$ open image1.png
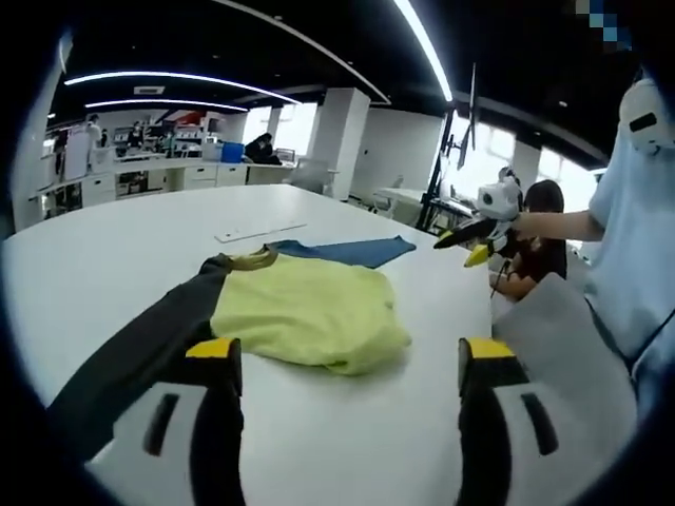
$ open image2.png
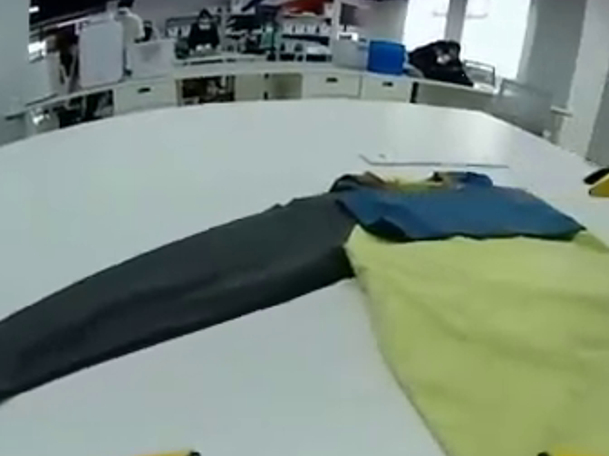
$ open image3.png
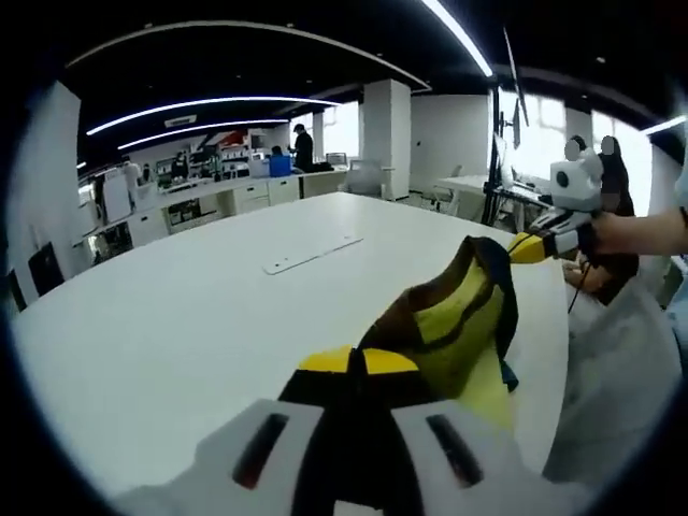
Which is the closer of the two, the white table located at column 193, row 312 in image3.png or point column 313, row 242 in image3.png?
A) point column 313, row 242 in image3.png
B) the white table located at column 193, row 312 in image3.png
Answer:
B) the white table located at column 193, row 312 in image3.png
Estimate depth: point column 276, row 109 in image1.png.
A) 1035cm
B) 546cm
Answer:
B) 546cm
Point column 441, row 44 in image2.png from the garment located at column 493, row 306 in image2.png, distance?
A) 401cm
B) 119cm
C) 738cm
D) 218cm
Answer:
A) 401cm
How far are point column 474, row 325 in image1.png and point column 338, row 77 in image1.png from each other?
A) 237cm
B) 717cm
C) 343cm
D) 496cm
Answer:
D) 496cm
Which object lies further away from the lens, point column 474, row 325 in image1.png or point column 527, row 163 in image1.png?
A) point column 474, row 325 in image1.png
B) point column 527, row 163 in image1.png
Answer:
B) point column 527, row 163 in image1.png
